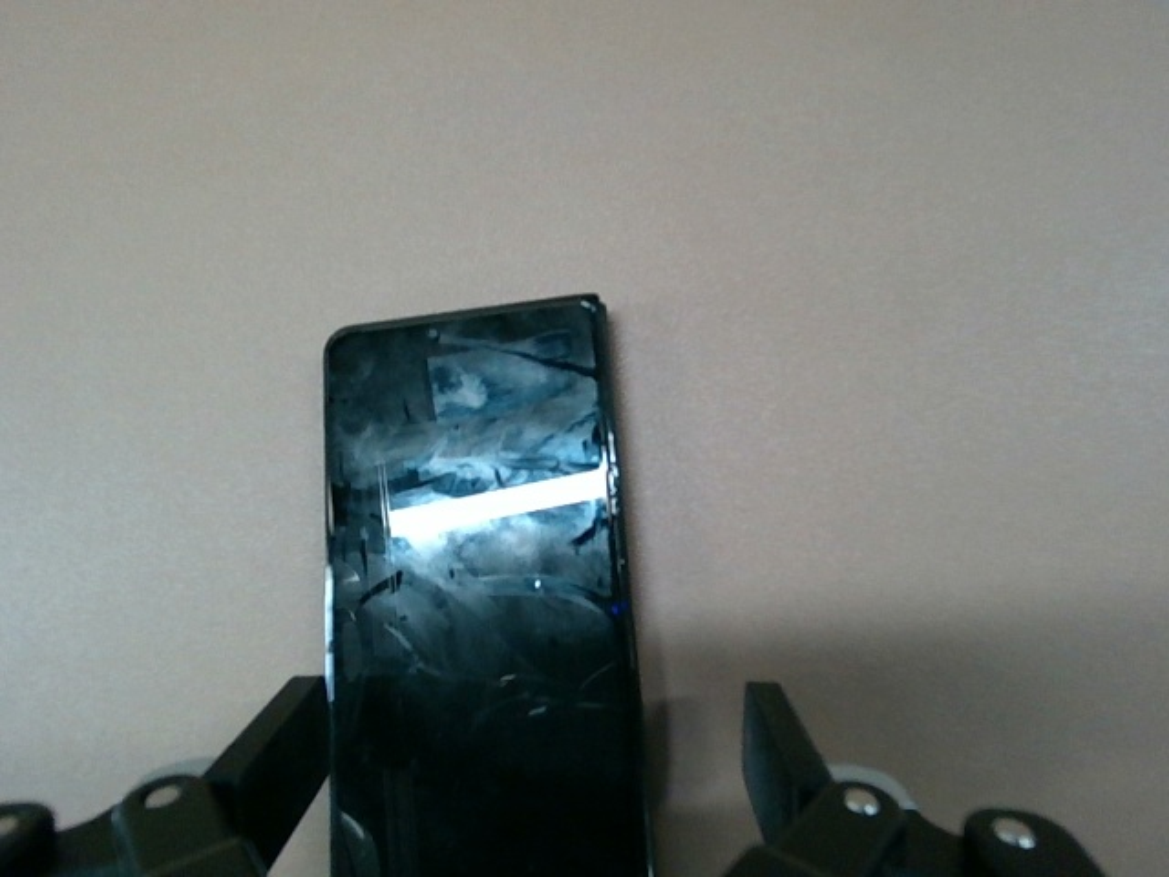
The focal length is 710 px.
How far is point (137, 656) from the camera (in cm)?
18.4
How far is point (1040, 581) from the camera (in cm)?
16.1
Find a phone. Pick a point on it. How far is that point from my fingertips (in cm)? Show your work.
Where the fingertips would meet: at (542, 698), depth ≈ 16.4 cm
Phone: at (484, 693), depth ≈ 15.5 cm
Forward = object depth - fingertip depth = 15.5 - 16.4 = -0.9 cm
Right of the fingertips ≈ -1.2 cm
Down from the fingertips ≈ -0.5 cm
Total distance = √(forward² + right² + down²) = √((-0.9)² + (-1.2)² + (-0.5)²) = 1.6 cm
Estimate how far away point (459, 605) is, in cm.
15.9
